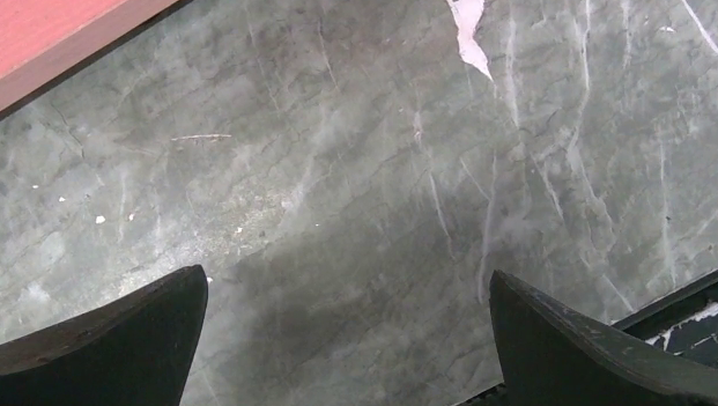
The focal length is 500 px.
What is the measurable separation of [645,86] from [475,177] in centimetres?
7.4

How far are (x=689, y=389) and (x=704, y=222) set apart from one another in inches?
5.78

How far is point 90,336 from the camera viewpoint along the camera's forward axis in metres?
0.091

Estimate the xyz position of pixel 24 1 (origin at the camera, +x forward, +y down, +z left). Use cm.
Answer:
(15.5, -6.1, 10.2)

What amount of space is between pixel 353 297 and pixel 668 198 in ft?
0.405

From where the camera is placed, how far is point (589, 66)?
0.610 feet

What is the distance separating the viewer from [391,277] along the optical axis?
7.10 inches

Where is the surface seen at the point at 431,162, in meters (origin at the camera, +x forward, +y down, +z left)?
(0.183, -0.015, -0.027)

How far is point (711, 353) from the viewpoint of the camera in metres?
0.179

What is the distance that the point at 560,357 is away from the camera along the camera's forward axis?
0.309ft

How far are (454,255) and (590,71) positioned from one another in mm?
85

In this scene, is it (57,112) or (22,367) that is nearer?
(22,367)

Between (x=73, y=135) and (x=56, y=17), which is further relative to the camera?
(x=73, y=135)

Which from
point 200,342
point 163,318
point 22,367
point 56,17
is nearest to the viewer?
point 22,367

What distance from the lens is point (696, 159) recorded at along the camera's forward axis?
0.606 feet

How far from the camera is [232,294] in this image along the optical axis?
0.587ft

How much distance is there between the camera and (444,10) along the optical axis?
0.186 meters

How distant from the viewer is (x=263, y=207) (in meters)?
0.181

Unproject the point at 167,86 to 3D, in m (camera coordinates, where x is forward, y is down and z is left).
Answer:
(0.183, -0.042, 0.069)

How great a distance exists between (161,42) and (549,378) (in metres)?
0.168

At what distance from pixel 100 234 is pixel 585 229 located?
0.177 metres

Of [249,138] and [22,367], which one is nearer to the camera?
[22,367]

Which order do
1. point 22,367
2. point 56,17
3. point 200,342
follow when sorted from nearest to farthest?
point 22,367 < point 56,17 < point 200,342
